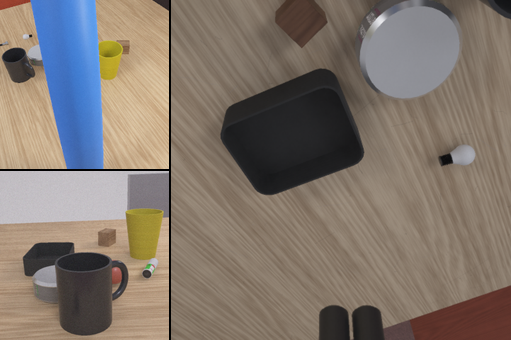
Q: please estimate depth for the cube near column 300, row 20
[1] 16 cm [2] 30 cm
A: [2]
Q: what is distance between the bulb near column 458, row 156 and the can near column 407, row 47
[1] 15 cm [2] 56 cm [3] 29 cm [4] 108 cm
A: [1]
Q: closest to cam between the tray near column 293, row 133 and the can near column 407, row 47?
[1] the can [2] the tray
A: [1]
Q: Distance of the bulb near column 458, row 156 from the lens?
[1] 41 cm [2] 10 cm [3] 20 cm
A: [1]
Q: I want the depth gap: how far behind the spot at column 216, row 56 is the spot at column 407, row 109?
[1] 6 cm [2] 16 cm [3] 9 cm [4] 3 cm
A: [1]
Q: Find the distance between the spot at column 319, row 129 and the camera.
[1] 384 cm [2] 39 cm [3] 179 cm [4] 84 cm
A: [2]
